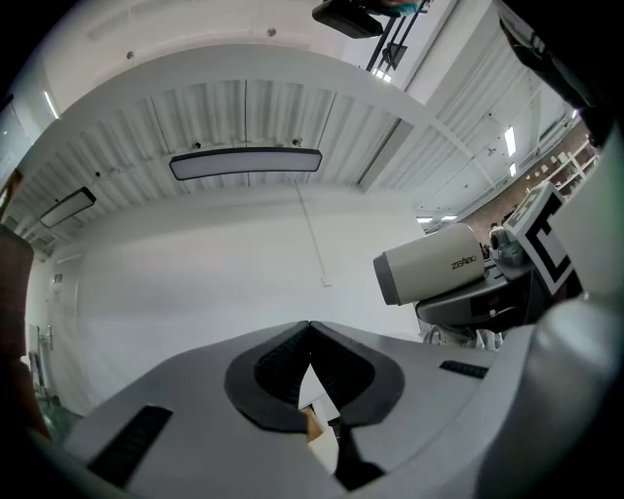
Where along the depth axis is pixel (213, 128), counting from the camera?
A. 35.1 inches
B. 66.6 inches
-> A
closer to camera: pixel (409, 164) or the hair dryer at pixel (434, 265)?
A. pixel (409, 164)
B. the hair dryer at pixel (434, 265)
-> B
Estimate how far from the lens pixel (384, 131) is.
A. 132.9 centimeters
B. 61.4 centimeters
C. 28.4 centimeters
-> A
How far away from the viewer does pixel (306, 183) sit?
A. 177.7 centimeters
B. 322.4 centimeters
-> A
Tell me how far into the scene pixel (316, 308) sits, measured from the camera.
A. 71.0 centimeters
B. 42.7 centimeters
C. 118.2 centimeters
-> C
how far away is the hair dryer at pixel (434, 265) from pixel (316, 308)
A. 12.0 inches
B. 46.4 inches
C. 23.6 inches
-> B
